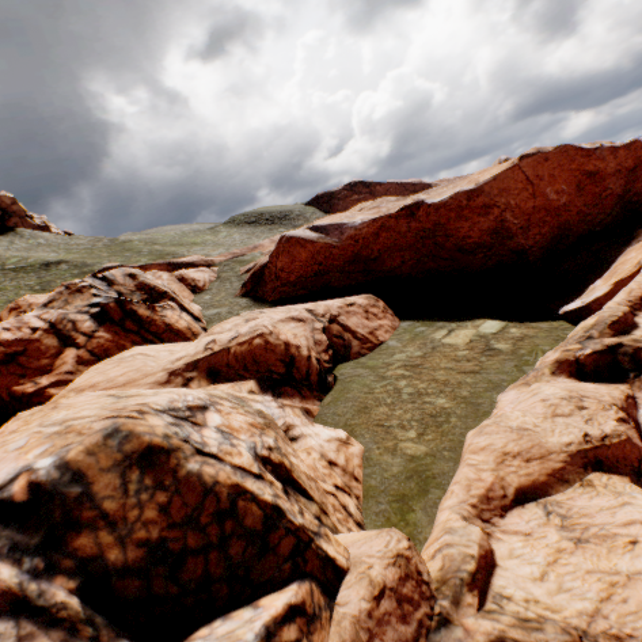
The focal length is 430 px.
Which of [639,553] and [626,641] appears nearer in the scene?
[626,641]

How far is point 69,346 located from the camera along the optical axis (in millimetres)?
24207

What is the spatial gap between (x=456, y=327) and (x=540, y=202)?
14992 mm

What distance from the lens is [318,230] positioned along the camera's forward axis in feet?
121

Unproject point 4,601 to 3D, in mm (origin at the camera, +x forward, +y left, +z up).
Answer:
(5853, 4405, -3918)

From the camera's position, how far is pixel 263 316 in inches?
930

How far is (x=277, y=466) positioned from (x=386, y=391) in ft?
36.6

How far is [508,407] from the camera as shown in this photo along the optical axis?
1736cm

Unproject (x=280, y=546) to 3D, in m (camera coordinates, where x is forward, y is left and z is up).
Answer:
(8.18, 0.79, -4.34)

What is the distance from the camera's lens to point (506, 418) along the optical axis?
14015mm

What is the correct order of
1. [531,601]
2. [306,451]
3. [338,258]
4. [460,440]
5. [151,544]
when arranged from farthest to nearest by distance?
[338,258] → [460,440] → [306,451] → [531,601] → [151,544]

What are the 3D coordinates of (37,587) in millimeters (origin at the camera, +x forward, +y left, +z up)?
(6268, 4222, -3964)

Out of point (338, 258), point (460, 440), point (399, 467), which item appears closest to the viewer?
point (399, 467)

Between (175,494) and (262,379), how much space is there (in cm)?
1169

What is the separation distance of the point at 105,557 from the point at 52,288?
51046 mm

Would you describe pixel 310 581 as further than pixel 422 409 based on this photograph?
No

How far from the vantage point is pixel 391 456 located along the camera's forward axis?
1630 cm

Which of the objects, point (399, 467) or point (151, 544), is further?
point (399, 467)

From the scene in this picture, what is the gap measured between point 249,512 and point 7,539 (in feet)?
12.7

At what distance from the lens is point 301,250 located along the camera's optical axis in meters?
36.3

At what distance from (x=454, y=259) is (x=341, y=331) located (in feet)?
52.5

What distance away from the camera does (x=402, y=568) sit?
9094 mm

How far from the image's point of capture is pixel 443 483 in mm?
14809
